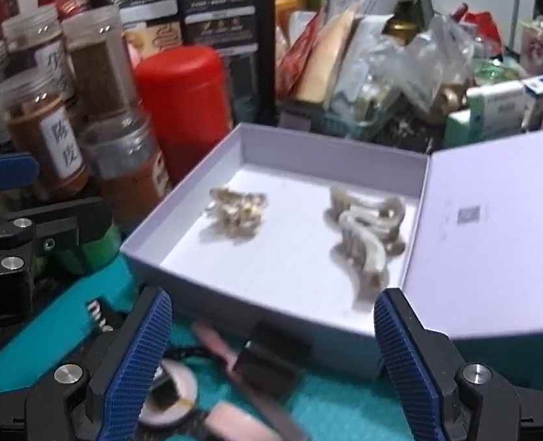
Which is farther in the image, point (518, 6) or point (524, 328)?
point (518, 6)

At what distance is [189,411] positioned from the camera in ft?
0.834

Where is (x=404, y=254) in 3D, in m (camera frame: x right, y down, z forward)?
(0.124, 0.033, 0.357)

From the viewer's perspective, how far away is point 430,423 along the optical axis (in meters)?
0.070

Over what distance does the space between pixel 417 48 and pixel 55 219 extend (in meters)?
0.454

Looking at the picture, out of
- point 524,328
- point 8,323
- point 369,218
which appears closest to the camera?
point 8,323

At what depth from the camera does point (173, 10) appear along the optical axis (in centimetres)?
42.9

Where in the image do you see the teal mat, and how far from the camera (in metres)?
(345, 425), 0.248 metres

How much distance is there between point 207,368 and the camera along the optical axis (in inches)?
11.43

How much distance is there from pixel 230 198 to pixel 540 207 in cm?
27.3

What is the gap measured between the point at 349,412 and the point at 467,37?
0.490 meters

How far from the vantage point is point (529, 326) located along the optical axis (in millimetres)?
184

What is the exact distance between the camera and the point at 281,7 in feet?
2.015

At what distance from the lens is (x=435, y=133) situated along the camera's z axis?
54.3 centimetres

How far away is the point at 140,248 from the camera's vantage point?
13.32 inches

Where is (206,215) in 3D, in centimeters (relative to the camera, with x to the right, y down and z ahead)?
(-6.9, -0.5, 42.1)

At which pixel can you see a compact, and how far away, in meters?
[168,393], 0.248 meters

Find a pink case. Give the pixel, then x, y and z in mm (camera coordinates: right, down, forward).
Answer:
[245,432], at (-15, 122, 206)

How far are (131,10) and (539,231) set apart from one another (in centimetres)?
49.0

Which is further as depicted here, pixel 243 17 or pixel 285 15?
pixel 285 15
